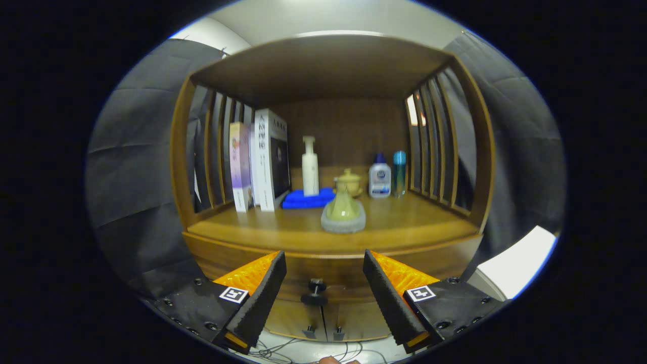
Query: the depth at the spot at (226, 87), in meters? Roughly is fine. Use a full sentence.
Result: The camera sees the spot at (226, 87) at a depth of 0.29 meters.
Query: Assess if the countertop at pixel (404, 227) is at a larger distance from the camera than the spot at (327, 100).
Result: No
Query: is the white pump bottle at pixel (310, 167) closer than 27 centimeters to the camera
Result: No
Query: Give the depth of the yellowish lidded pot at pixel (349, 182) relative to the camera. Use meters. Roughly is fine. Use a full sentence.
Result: The camera is separated from the yellowish lidded pot at pixel (349, 182) by 0.44 meters.
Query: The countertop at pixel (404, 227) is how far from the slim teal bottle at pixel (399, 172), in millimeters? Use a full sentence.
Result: distance from the slim teal bottle at pixel (399, 172) to the countertop at pixel (404, 227) is roughly 235 millimeters
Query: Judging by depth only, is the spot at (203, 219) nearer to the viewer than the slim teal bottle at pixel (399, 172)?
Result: Yes
